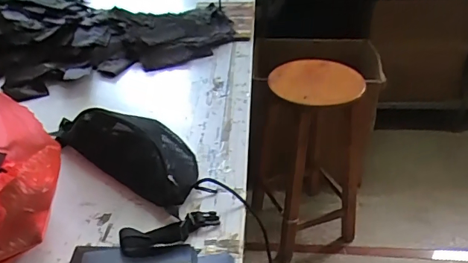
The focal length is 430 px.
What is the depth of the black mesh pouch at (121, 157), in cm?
76.1
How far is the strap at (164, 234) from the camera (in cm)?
61.9
